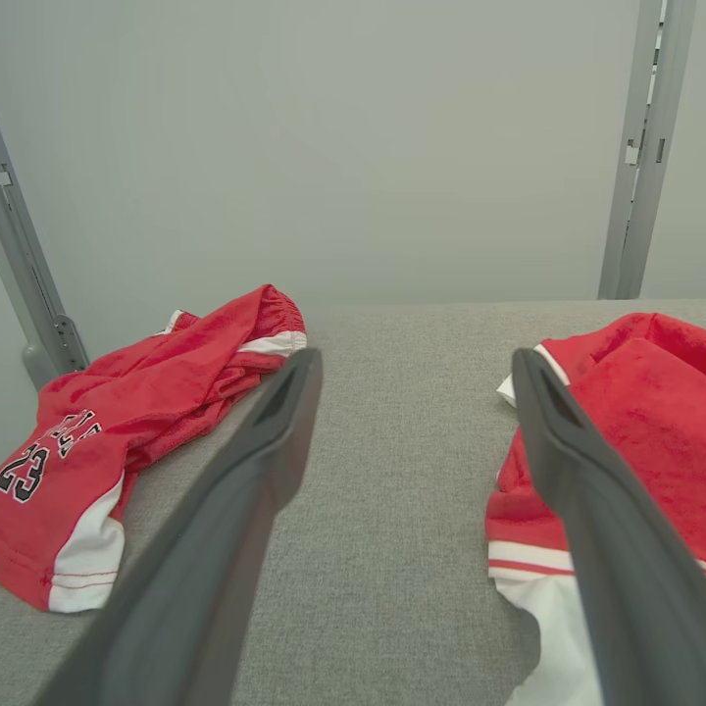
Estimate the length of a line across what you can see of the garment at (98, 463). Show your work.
Real size ≈ 22.6 cm
Edge pixels: (3, 585), (221, 307)
Apparent size = √((221 − 3)² + (585 − 307)²) = 353 px
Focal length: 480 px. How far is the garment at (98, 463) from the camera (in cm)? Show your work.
Distance = focal length × real size / apparent size = 480 × 22.6 / 353 = 30.7 cm
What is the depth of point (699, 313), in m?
0.47
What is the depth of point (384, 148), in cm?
73.1
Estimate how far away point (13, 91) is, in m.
0.70
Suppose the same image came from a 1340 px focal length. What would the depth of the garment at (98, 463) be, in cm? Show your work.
Distance = focal length × real size / apparent size = 1340 × 22.6 / 353 = 85.8 cm
